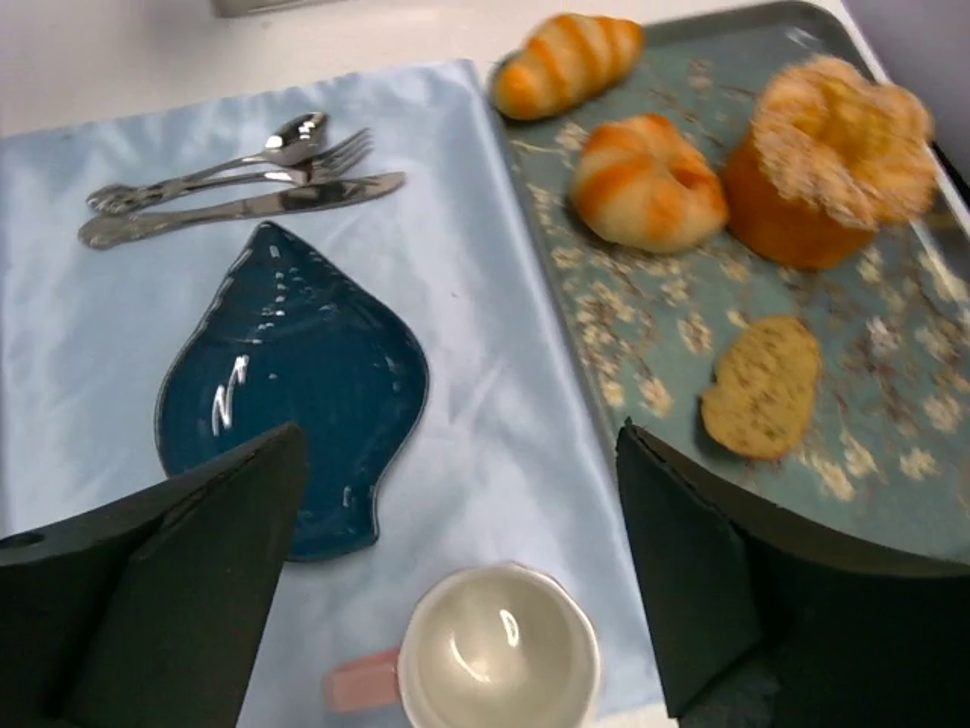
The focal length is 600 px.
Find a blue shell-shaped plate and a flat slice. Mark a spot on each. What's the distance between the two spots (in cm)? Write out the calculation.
Blue shell-shaped plate: pixel (290, 387), depth: about 37.0 cm
Flat slice: pixel (761, 387), depth: about 36.8 cm
Difference in the image plane: about 29.4 cm
Depth difference = 37.0 - 36.8 = 0.2 cm
Distance = sqrt(difference in the image plane^2 + depth difference^2) = sqrt(29.4^2 + 0.2^2) = 29.4 cm
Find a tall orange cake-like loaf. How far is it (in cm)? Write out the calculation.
Location: (826, 152)
Opposite edges: (749, 129), (919, 215)
Size in pixels = sqrt((919 - 749)^2 + (215 - 129)^2) = 191 px
Actual size: about 11.6 cm
Distance from the camera = focal length * actual size / size in pixels = 600 * 11.6 / 191 = 36.4 cm
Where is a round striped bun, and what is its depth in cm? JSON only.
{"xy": [647, 182], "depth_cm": 38.6}
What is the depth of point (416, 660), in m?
0.24
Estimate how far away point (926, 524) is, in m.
0.38
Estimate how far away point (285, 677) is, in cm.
33.0
